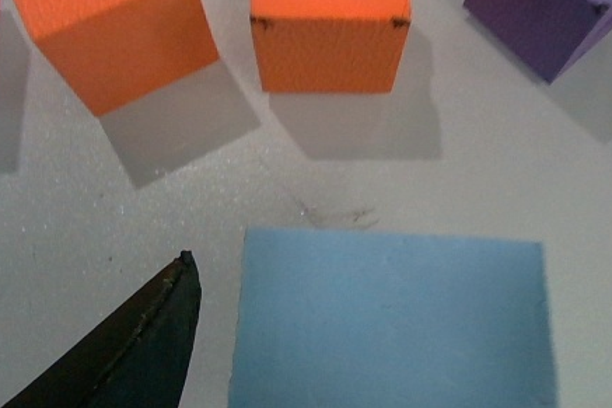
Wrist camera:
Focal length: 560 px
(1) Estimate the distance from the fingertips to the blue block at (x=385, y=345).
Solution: 0.019 m
